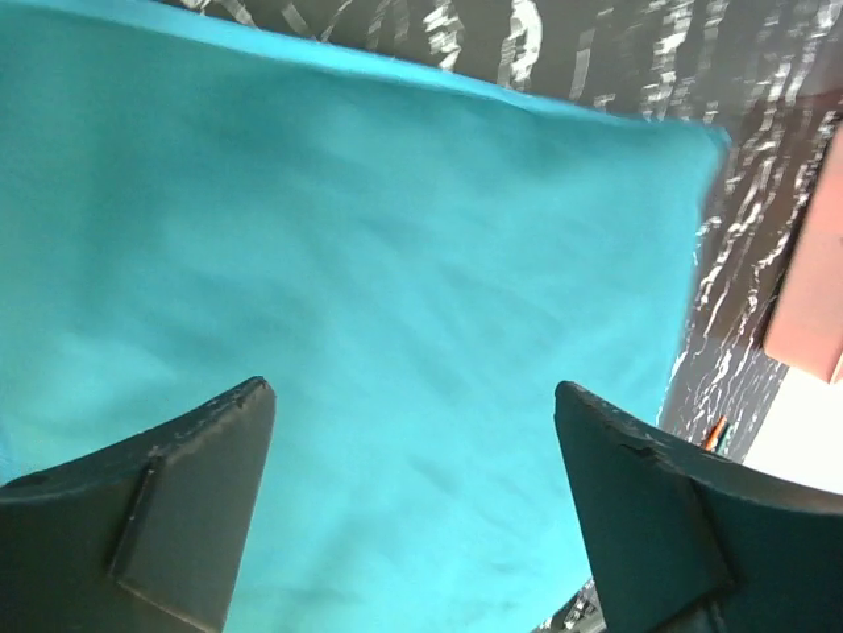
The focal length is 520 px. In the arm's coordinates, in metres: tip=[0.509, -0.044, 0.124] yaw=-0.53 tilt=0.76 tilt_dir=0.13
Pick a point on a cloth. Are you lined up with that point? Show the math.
Cloth: pixel (414, 244)
Where the gripper would land if lowered vertically: (274, 283)
Error right in the image ≈ 0.074 m
Error up in the image ≈ 0.006 m
Image right, in the arm's axes = (cos(yaw), sin(yaw)) = (cos(-0.53), sin(-0.53)) = (0.863, -0.506)
Image up, in the arm's axes = (-sin(yaw), cos(yaw)) = (0.506, 0.863)
Move = error right × image right + error up × image up = 0.074 × (0.863, -0.506) + 0.006 × (0.506, 0.863) = (0.067, -0.032) m
New position = tip + move = (0.509, -0.044) + (0.067, -0.032) = (0.576, -0.076) m
Length of the move = √(0.067² + (-0.032)²) = 0.074 m
Lined up (within 0.02 m)? 0.074 ≥ 0.02, so no
